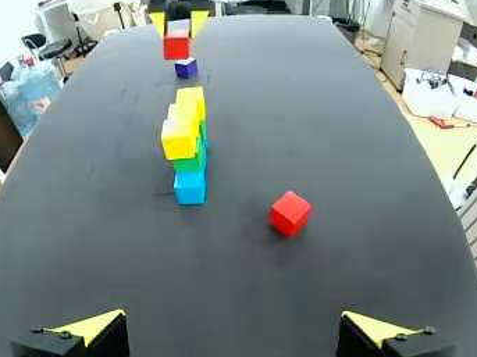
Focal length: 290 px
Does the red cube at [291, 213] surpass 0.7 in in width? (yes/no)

Yes

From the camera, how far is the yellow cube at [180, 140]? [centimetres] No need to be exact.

28 cm

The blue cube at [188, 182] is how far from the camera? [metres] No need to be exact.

0.32 m

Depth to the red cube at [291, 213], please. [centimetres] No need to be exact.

29 cm

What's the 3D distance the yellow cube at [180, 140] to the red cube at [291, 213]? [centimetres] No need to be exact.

13 cm

